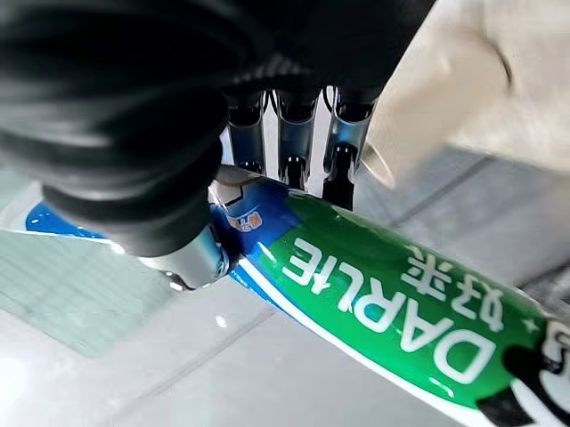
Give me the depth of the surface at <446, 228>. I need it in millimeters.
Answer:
Approx. 619 millimeters
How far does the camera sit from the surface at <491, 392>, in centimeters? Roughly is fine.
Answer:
Approx. 7 centimeters
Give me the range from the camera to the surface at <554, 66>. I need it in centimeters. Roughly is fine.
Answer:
Approx. 17 centimeters
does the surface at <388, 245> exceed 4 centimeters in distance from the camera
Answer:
Yes
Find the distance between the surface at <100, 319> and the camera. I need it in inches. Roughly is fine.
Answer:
Approx. 24 inches
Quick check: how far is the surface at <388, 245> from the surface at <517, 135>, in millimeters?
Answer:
Approx. 245 millimeters
